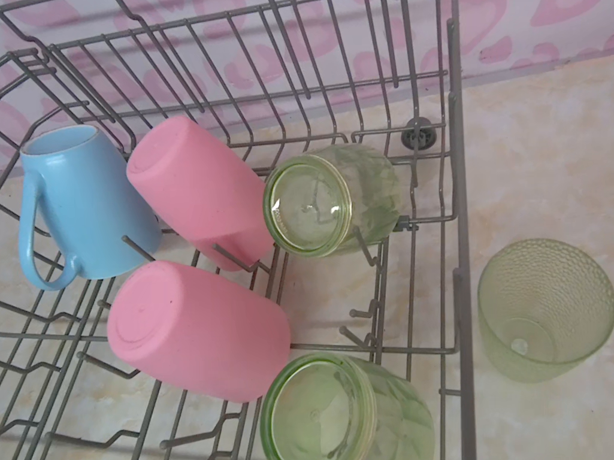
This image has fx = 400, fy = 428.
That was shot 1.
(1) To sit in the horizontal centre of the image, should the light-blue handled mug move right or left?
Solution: Right.
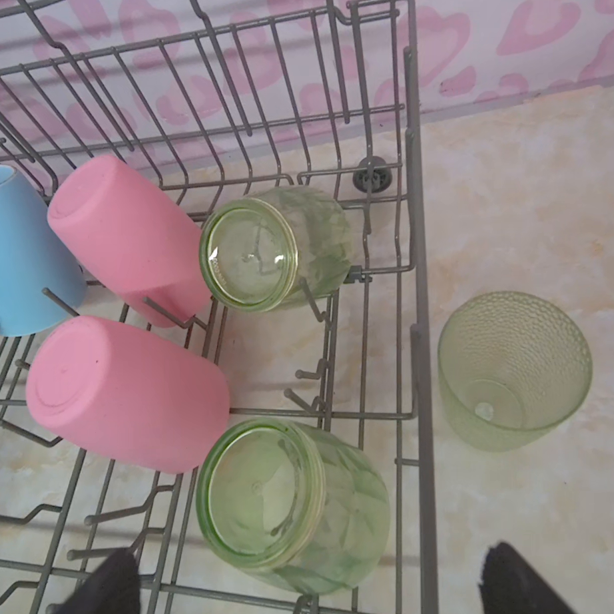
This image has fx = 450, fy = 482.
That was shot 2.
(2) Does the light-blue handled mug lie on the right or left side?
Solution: Left.
